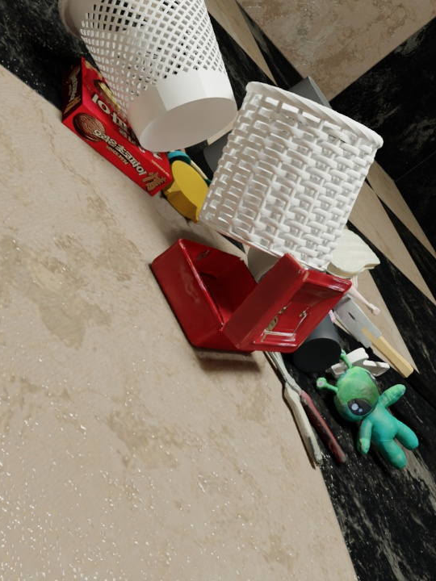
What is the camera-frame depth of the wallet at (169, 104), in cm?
116.2
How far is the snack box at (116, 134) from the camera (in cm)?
98.0
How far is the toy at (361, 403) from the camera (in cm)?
109.3
